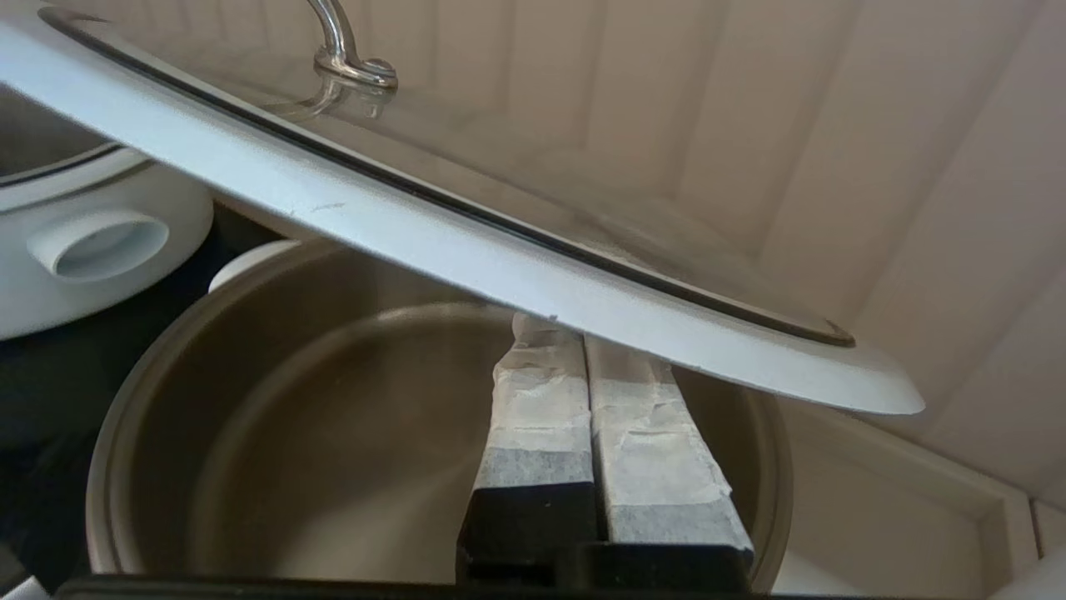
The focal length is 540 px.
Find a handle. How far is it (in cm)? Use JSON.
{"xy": [87, 248], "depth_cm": 40.3}
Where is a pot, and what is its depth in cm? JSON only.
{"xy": [286, 457], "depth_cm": 32.4}
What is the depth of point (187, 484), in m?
0.272
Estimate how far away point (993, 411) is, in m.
0.343
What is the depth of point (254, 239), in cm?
55.3
